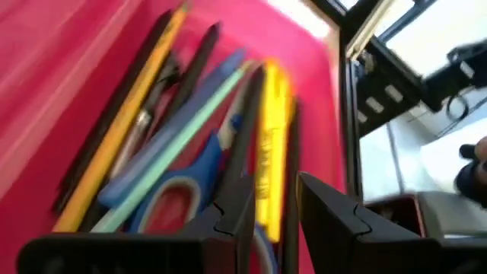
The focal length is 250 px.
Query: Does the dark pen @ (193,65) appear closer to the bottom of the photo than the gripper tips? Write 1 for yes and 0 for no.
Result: 0
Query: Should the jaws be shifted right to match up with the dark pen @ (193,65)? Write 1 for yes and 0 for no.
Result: 0
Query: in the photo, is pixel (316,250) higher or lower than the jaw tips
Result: lower
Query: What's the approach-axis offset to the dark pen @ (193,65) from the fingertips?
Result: 8.5 cm
